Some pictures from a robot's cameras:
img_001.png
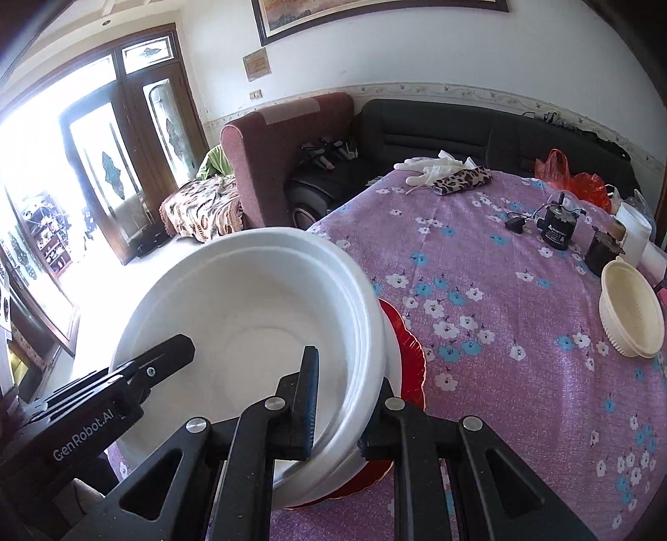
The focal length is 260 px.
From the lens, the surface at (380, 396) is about 8.3 centimeters away.
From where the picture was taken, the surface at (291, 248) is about 14.1 centimeters away.
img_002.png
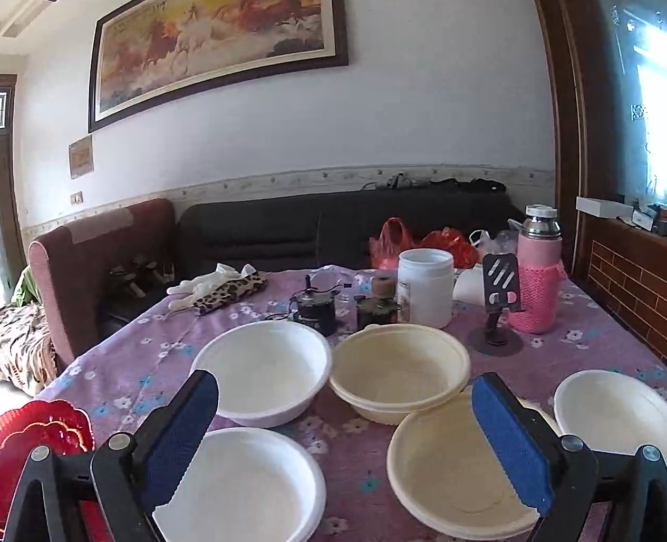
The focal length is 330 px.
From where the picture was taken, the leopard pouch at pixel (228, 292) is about 61.0 centimeters away.
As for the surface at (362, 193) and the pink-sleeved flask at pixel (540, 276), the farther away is the surface at (362, 193).
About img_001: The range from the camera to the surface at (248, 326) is 16.5 centimeters.
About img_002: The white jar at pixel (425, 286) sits 43.9 centimeters from the camera.
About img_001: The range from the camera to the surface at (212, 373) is 15.0 centimeters.
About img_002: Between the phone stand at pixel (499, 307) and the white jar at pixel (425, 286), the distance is 10.8 centimeters.
